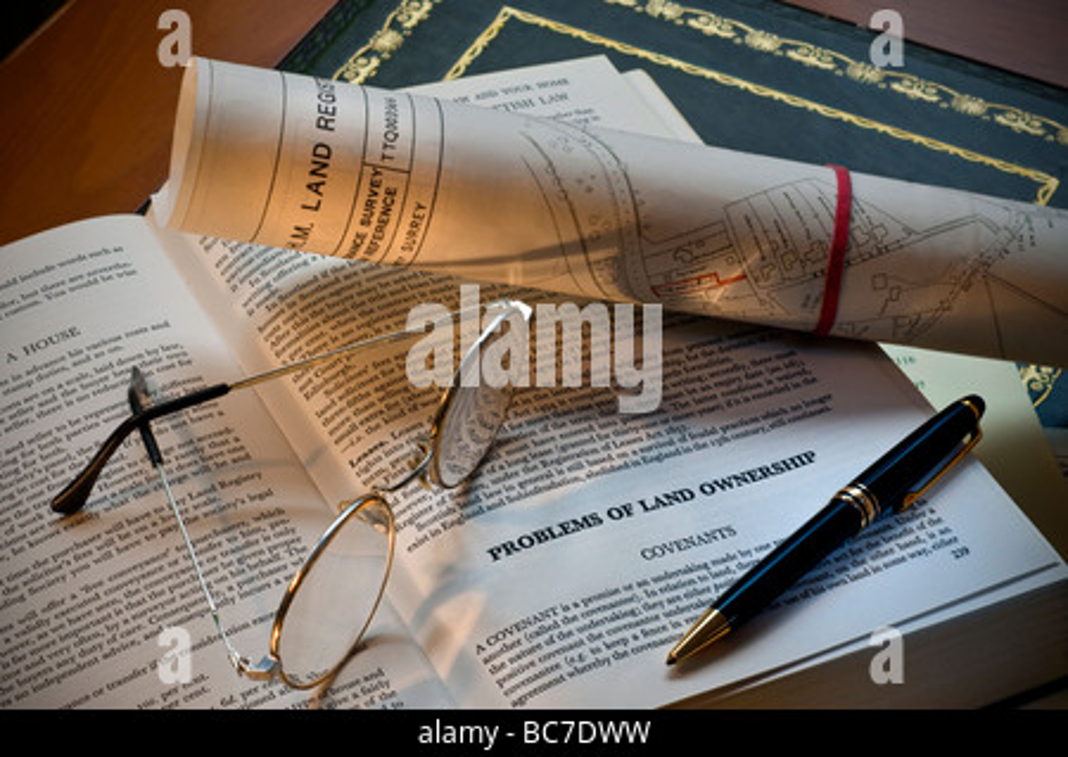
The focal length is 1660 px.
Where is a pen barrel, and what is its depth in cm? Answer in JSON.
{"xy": [791, 561], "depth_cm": 48.9}
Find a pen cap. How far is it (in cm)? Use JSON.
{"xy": [924, 454], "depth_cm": 51.6}
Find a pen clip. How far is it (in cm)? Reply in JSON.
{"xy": [941, 471], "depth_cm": 51.6}
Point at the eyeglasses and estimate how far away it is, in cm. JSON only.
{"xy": [357, 525], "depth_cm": 49.5}
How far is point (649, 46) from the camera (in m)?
0.68
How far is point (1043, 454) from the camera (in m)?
0.55
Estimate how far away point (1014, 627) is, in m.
0.50
